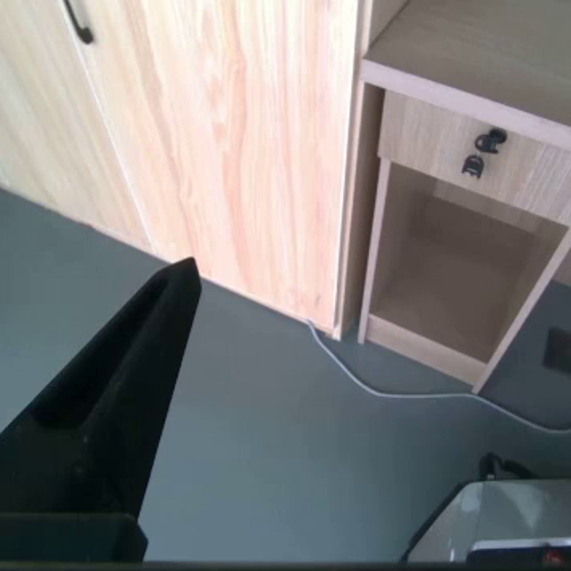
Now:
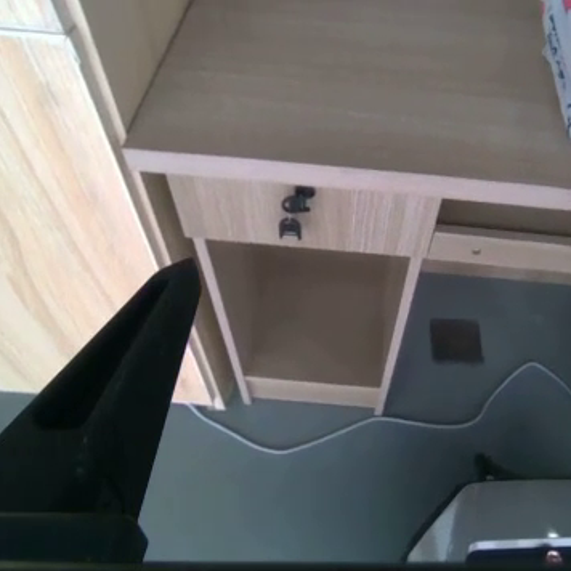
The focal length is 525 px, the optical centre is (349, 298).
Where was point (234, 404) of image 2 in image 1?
[349, 340]
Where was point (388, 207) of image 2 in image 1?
[568, 169]
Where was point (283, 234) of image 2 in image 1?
[465, 171]
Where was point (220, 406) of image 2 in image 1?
[337, 336]
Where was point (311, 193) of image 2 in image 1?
[503, 138]
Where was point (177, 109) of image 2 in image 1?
[412, 41]
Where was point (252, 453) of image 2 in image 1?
[352, 385]
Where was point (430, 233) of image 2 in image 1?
out of view
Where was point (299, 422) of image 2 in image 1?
[400, 374]
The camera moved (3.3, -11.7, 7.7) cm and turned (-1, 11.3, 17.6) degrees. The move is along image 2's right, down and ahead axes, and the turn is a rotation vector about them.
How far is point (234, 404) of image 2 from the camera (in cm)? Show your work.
Same point in image 1: (349, 340)
Lens distortion: small
Corrected for the turn = (349, 340) rotated by (1, -11.3, -17.6) degrees = (257, 346)
Shift in y = 346 - 404 = -58 px
Pixels from centre = 346 - 298 = 48 px
Depth = (focal length * move down - pixels from centre * move ahead) / shift = (525 * (-11.7) - 48 * 7.7) / (-58) = (-6142.5 - 369.6) / (-58) = -6512.1 / (-58) = 112.3 cm
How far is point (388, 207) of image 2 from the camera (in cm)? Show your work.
Same point in image 1: (568, 169)
Lens distortion: small
Corrected for the turn = (568, 169) rotated by (1, -11.3, -17.6) degrees = (409, 124)
Shift in y = 124 - 207 = -83 px
Pixels from centre = 124 - 298 = -174 px
Depth = (focal length * move down - pixels from centre * move ahead) / shift = (525 * (-11.7) - (-174) * 7.7) / (-83) = (-6142.5 - (-1339.8)) / (-83) = -4802.7 / (-83) = 57.9 cm
